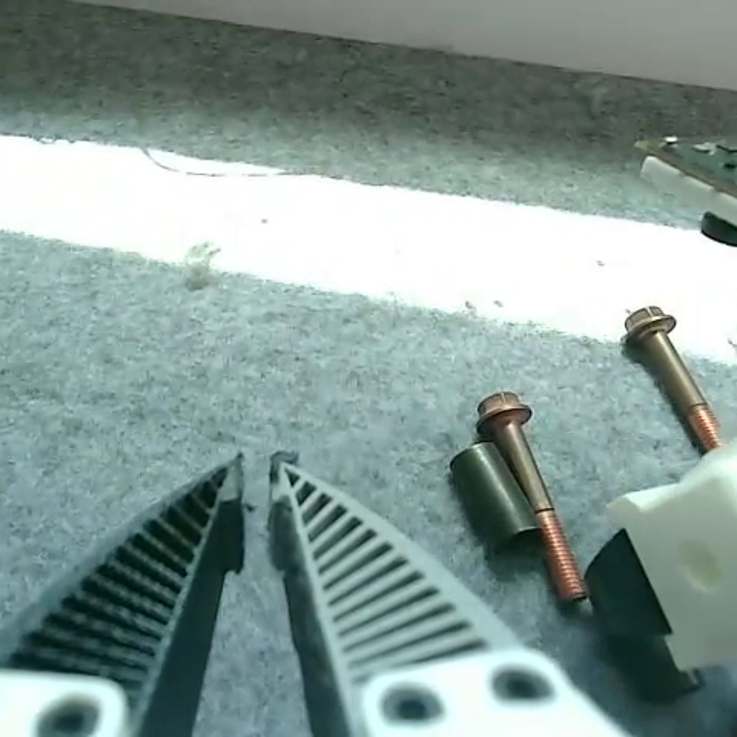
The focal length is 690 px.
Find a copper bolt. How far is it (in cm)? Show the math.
Position in the image: (647, 326)
Opposite edges: (641, 308), (694, 436)
Span in pixels = √((694 - 641)² + (436 - 308)²) = 139 px
Real span ≈ 5.4 cm
Distance = focal length × real span / span in pixels = 690 × 5.4 / 139 = 26.8 cm
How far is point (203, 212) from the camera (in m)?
0.326
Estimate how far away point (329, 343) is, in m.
0.283
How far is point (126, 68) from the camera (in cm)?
39.5
